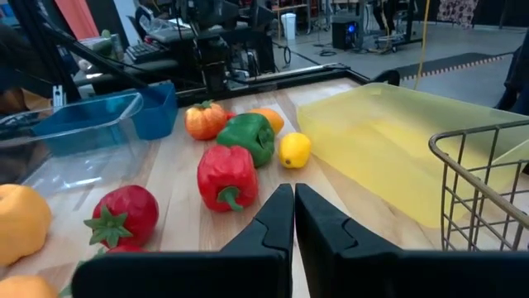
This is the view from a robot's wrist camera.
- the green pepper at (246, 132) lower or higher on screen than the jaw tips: higher
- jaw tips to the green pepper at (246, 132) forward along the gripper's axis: 10.7 inches
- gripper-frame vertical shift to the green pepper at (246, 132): 2.1 inches down
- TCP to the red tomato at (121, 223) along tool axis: 5.2 inches
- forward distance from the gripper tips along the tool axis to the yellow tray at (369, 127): 14.6 inches
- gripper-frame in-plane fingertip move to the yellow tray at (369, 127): 6.7 inches to the right, then 2.9 inches down
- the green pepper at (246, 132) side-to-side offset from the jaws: 1.7 inches to the left
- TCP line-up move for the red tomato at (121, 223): 6.3 inches to the left, then 4.2 inches down
